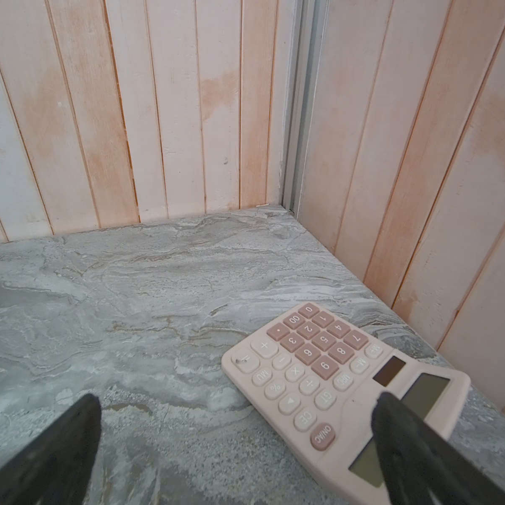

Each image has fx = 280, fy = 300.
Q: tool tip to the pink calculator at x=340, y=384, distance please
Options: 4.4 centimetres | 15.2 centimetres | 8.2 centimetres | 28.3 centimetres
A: 15.2 centimetres
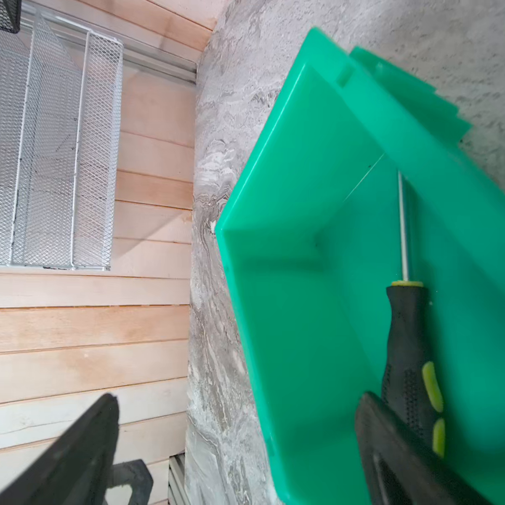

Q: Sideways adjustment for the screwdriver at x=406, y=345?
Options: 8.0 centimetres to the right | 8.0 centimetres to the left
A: 8.0 centimetres to the right
